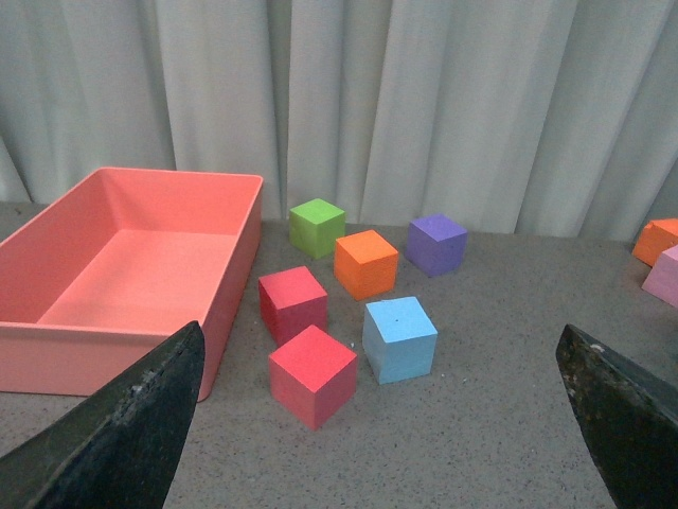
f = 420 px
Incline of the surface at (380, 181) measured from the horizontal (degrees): 85
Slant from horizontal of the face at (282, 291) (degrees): 2
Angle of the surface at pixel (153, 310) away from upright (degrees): 89
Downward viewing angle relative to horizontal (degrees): 33
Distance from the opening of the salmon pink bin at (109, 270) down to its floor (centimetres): 9.9
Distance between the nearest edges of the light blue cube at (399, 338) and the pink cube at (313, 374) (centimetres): 2.8
